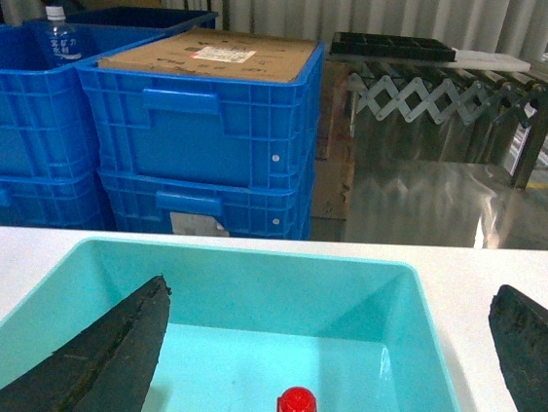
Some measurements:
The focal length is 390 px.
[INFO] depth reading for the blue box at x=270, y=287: 37.0 centimeters
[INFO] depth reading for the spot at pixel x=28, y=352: 30.7 centimeters
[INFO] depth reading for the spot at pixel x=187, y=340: 39.0 centimeters
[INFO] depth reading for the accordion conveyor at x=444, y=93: 134.7 centimeters
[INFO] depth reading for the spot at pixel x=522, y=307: 8.6 centimeters
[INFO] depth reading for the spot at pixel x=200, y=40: 77.3 centimeters
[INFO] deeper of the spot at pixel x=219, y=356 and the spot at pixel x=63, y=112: The spot at pixel x=63, y=112
